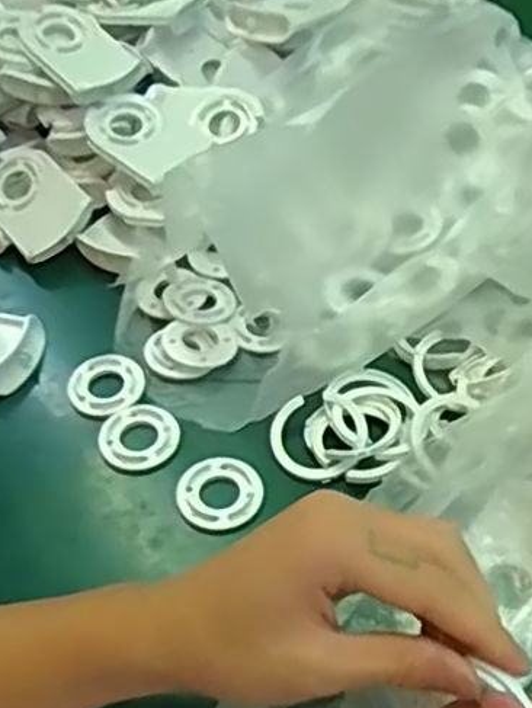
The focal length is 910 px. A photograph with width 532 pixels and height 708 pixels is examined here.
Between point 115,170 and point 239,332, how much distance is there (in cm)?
15.4

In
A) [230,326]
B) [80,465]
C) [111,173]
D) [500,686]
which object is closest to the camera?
[500,686]

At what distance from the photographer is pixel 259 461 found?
1.599 ft

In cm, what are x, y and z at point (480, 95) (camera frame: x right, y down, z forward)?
(14.3, -17.3, 63.1)

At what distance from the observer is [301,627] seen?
1.007 feet

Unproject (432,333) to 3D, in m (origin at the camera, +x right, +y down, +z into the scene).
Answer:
(0.093, -0.011, 0.520)

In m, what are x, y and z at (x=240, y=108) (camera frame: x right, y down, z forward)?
(-0.018, -0.168, 0.634)

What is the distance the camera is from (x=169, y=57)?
658mm

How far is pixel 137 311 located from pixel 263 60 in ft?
0.76

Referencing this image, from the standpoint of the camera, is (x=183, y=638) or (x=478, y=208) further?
(x=478, y=208)

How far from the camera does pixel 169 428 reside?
19.72 inches

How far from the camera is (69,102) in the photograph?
0.63 meters

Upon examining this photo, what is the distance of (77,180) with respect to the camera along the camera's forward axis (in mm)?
620

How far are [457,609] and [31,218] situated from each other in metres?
0.41

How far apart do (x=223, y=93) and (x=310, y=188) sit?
107mm

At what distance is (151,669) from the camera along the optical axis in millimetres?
319

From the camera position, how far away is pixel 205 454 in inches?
19.10

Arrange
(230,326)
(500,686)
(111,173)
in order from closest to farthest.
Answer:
(500,686), (230,326), (111,173)

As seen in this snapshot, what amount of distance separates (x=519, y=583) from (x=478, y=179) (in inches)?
11.25

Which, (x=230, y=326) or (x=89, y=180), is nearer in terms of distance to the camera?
(x=230, y=326)

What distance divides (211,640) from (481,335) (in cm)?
26.9

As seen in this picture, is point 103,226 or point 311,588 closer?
point 311,588

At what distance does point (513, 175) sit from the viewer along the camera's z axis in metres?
0.57
